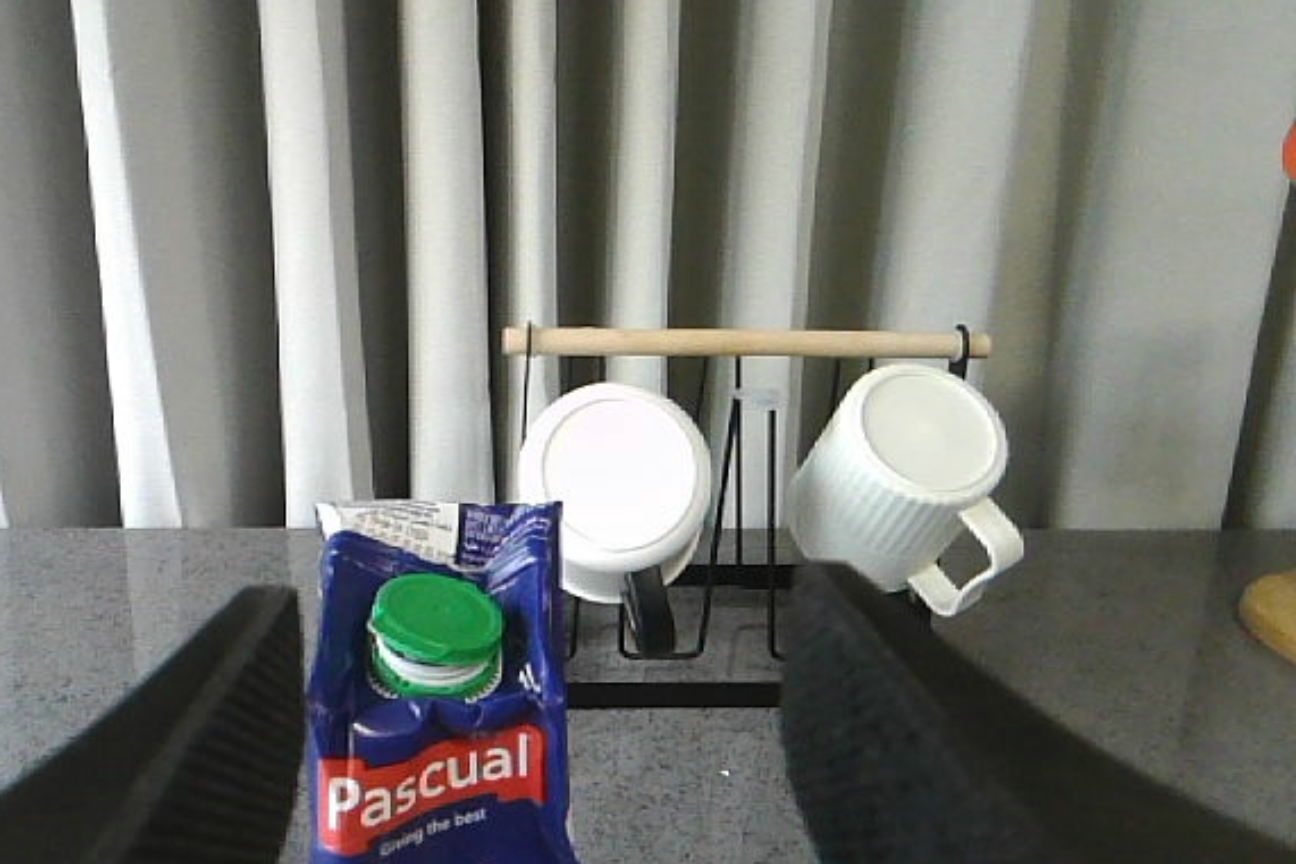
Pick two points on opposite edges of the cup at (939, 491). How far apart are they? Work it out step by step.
True size: about 9.1 cm
Edge pixels: (817, 439), (1011, 522)
Size in the image = sqrt((1011 - 817)^2 + (522 - 439)^2) = 211 px
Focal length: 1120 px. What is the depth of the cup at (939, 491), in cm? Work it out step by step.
Depth = focal length * true size / size in the image = 1120 * 9.1 / 211 = 48.3 cm
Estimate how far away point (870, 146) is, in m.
0.700
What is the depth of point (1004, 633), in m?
0.624
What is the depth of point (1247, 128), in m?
0.668
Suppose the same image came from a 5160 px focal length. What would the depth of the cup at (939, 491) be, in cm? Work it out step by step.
Depth = focal length * true size / size in the image = 5160 * 9.1 / 211 = 222.5 cm
